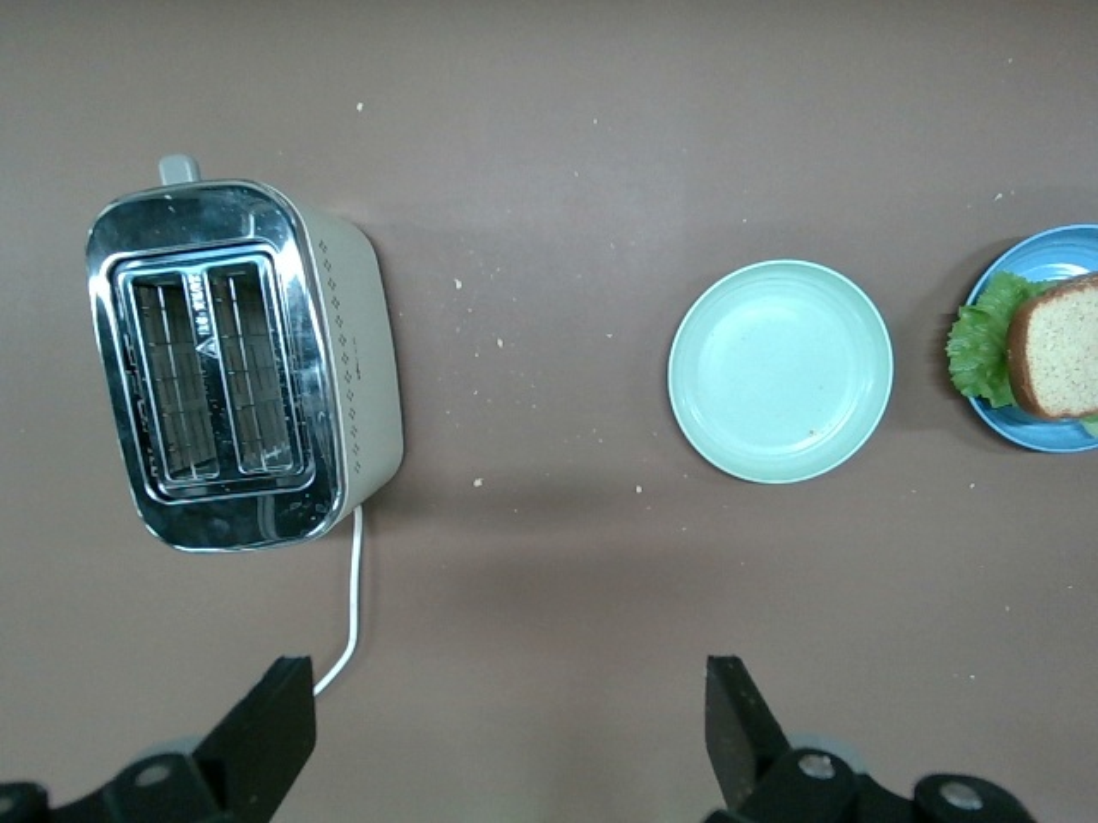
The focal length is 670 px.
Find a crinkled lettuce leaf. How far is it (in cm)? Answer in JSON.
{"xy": [978, 335], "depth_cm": 56.8}
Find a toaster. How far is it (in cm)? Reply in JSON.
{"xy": [242, 316], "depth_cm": 46.6}
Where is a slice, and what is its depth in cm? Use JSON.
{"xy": [1054, 326], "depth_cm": 53.7}
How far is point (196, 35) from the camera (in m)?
0.58
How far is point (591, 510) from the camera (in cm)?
63.2
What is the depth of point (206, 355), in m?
0.44
